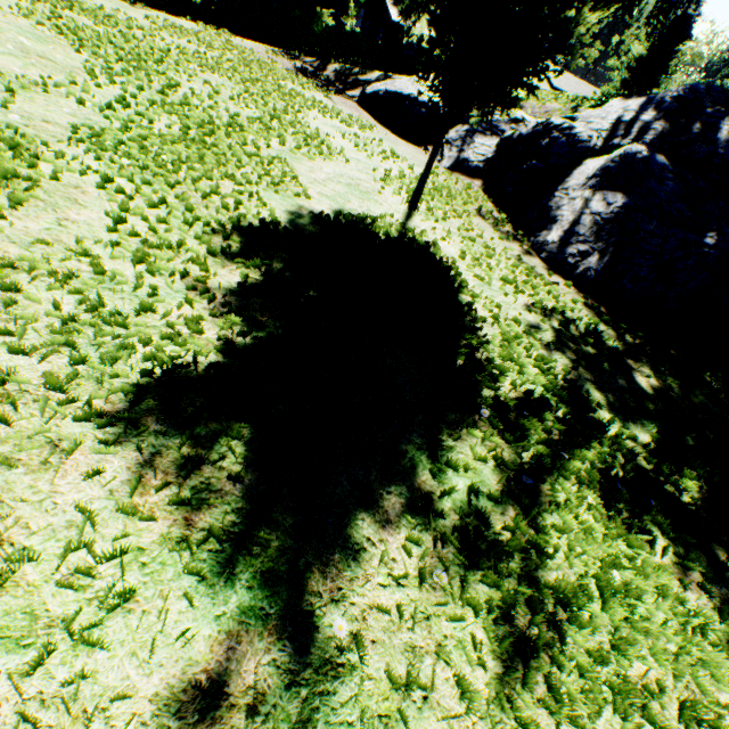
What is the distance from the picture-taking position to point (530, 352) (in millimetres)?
3820

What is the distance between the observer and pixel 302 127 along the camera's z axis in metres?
7.08

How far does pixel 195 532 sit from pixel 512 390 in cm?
259

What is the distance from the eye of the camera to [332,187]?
543 cm

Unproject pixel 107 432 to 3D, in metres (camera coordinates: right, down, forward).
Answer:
(-1.28, 0.34, 1.82)

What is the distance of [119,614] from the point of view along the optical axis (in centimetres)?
135

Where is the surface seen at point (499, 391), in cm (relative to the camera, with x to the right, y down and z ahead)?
(118, 23, 318)

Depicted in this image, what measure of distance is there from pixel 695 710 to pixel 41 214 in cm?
517

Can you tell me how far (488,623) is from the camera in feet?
5.90

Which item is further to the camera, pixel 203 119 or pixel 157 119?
pixel 203 119

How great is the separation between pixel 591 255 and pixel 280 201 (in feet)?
15.5

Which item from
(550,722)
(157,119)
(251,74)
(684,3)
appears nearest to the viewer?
(550,722)

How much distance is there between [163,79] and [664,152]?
28.7 ft

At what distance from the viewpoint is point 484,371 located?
324 centimetres

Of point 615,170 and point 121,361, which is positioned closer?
point 121,361

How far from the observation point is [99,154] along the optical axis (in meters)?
3.83

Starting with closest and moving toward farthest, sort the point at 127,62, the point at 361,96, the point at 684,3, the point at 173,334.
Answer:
the point at 173,334 → the point at 127,62 → the point at 361,96 → the point at 684,3

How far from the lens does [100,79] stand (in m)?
5.57

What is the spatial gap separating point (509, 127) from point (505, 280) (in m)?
6.21

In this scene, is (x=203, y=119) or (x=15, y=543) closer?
(x=15, y=543)

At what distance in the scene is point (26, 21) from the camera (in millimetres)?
6266

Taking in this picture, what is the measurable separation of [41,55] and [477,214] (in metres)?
7.24

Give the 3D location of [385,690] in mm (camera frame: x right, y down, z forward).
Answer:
(86, 1329, 1484)
